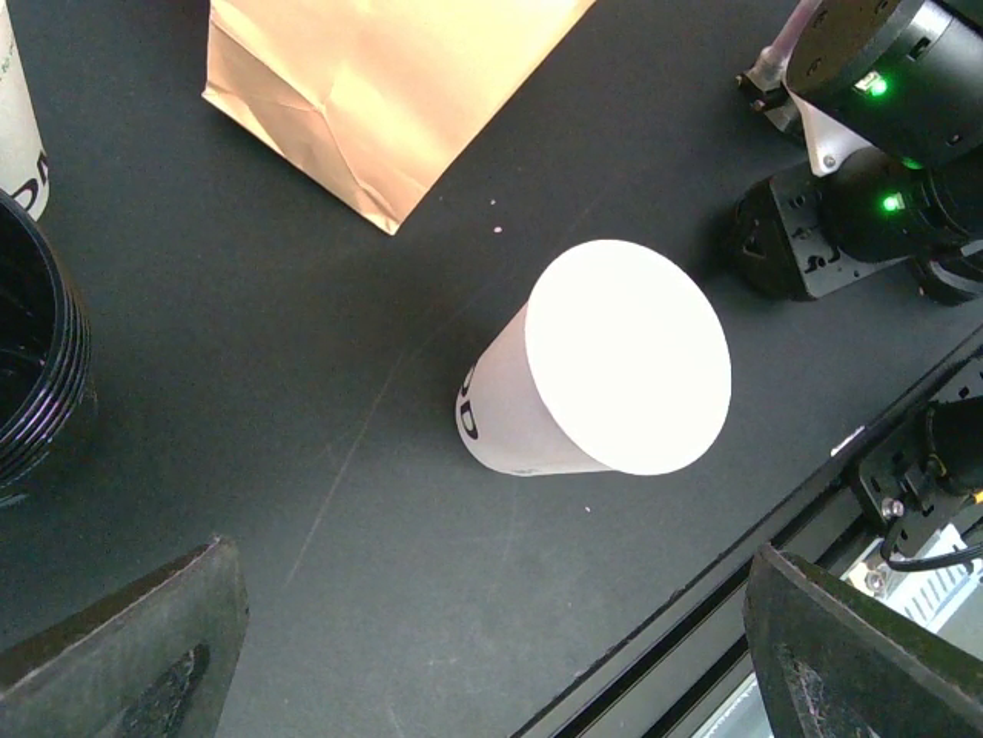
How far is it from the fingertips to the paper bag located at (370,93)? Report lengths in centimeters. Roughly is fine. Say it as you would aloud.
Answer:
Twenty-one centimetres
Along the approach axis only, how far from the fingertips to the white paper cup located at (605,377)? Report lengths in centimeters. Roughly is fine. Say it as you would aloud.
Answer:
Twelve centimetres
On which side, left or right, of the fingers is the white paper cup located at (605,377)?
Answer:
Right
